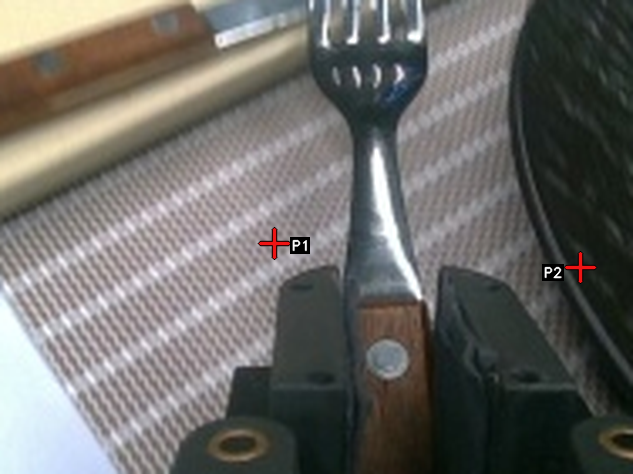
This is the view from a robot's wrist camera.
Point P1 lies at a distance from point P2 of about 6.0 centimeters.
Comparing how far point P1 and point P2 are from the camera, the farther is point P1.
